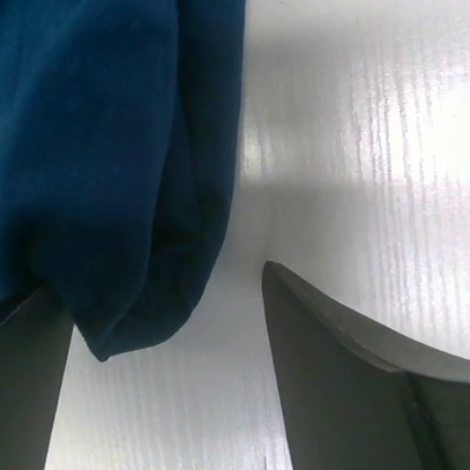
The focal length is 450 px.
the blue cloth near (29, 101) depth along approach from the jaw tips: 28 millimetres
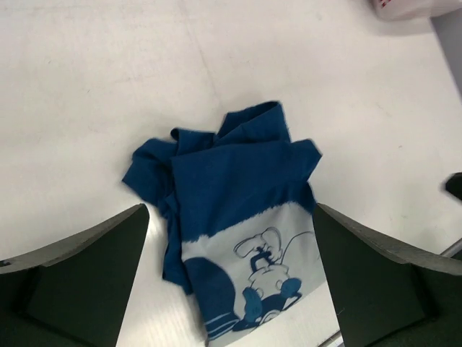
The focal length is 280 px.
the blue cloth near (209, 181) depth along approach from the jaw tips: 87 millimetres
